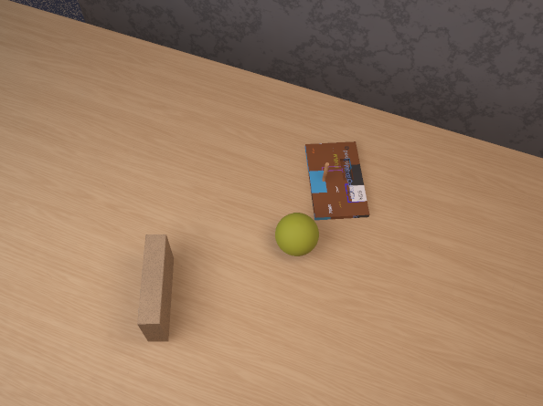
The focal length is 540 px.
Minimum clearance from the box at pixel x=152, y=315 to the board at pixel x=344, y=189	24.3 centimeters
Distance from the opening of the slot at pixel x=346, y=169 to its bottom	0.7 centimeters
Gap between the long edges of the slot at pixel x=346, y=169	1.8 centimeters
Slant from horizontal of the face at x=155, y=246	0 deg
